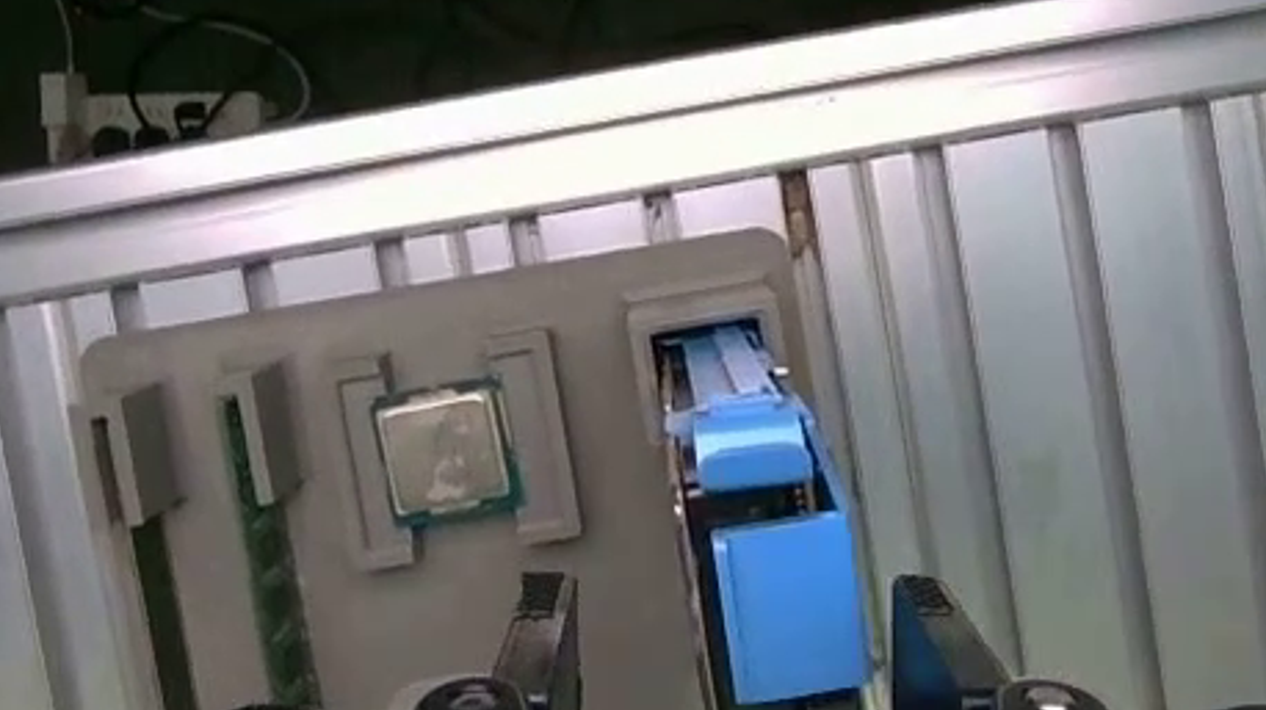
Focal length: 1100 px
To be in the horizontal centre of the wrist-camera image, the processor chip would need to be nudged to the right.
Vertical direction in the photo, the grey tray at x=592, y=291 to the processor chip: down.
